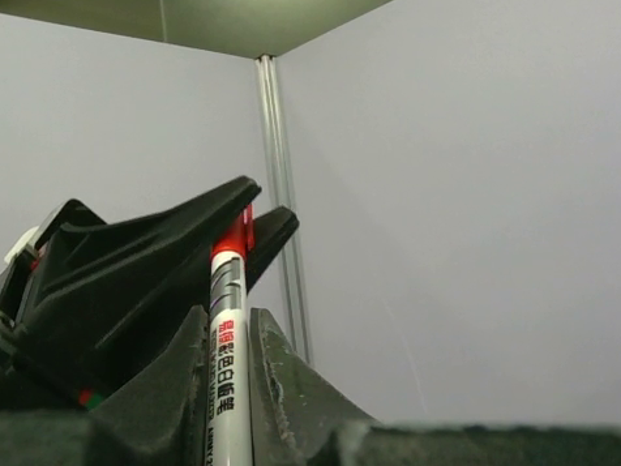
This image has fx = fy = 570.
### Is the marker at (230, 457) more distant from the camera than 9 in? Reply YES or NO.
NO

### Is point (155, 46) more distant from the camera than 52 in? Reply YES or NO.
NO

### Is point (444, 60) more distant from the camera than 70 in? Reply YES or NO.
NO

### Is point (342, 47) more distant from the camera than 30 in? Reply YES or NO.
YES

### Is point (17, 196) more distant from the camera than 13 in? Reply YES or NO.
YES

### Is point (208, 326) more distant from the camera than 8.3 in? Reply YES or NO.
NO

